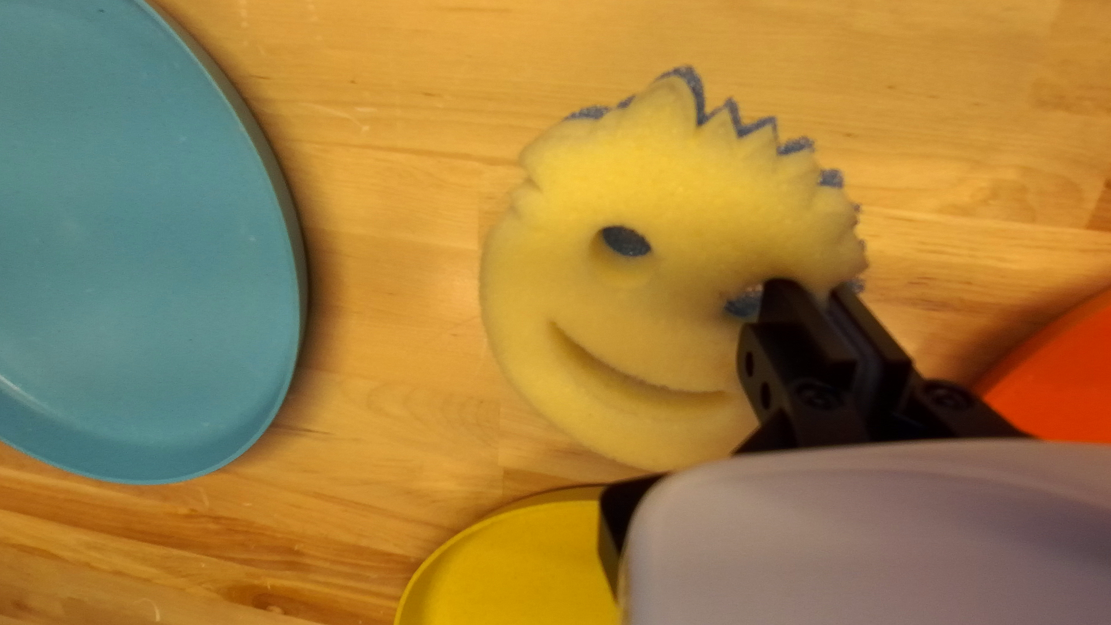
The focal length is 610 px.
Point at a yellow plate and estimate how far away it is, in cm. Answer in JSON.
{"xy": [515, 573], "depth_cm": 31.2}
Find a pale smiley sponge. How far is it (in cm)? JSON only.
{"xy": [673, 209], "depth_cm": 14.2}
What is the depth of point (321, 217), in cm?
25.9
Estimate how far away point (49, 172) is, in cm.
27.5
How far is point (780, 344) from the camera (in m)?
0.136
